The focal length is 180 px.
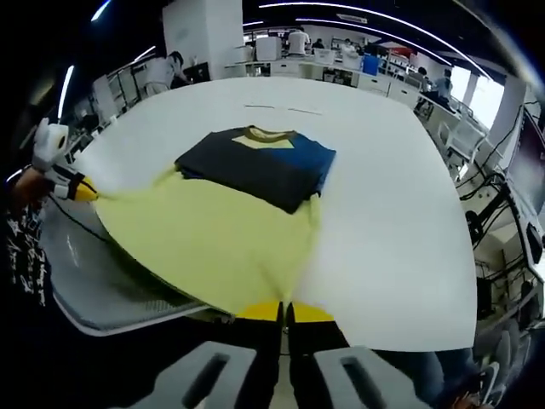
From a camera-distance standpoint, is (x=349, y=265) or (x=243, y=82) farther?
(x=243, y=82)

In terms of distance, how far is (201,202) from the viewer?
0.253 metres

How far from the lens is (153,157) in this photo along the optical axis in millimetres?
392

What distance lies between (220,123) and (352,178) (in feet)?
1.339

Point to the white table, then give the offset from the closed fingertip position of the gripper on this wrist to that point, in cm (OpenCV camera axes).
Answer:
(383, 214), offset (16.2, -6.0, 13.9)

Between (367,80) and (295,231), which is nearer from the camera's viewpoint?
(295,231)

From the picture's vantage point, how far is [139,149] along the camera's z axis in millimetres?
438

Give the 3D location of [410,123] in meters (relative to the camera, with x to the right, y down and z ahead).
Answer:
(0.534, -0.389, 0.523)

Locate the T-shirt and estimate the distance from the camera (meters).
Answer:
(226, 217), 0.240 meters

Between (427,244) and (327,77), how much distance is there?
16.699 ft

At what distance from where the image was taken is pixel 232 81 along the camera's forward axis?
34.06 inches

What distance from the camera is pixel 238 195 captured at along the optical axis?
27.5 centimetres

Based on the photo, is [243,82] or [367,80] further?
[367,80]

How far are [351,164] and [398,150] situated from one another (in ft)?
0.620

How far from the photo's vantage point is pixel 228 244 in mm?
212

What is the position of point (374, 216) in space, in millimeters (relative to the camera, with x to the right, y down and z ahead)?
(152, 0, 265)

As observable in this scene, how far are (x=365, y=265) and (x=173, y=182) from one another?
1.155 ft

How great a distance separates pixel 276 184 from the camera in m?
0.301

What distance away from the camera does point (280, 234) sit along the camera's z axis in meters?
0.232
